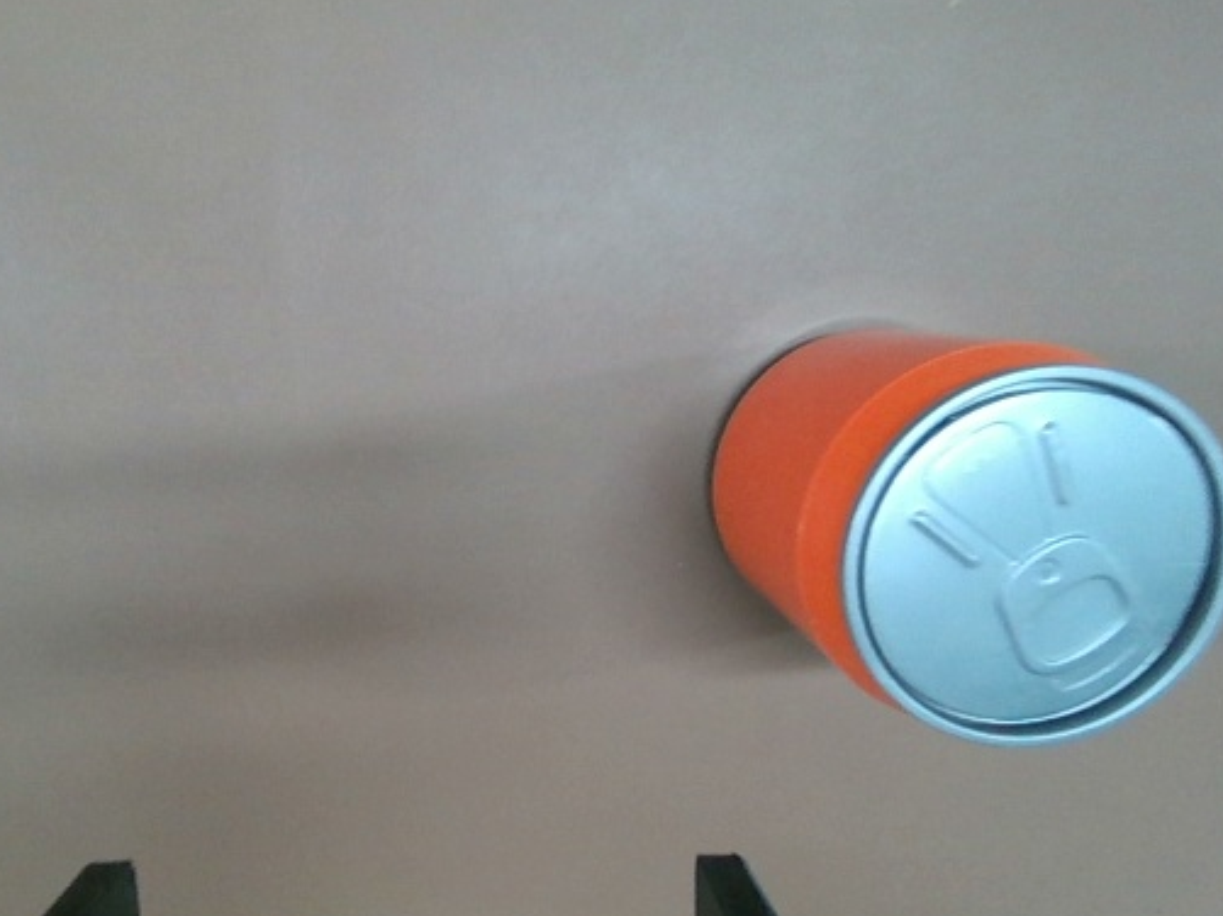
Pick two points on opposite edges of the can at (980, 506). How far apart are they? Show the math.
True size: about 16.3 cm
Endpoints: (890, 702), (1054, 346)
Size in the image = sqrt((1054 - 890)^2 + (702 - 346)^2) = 392 px
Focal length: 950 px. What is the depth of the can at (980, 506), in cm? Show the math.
Distance from the camera = focal length * true size / size in the image = 950 * 16.3 / 392 = 39.5 cm
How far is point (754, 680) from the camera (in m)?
0.619
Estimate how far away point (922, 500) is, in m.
0.383
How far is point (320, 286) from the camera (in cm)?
56.4
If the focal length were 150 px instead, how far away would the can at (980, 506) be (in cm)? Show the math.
Distance from the camera = focal length * true size / size in the image = 150 * 16.3 / 392 = 6.2 cm
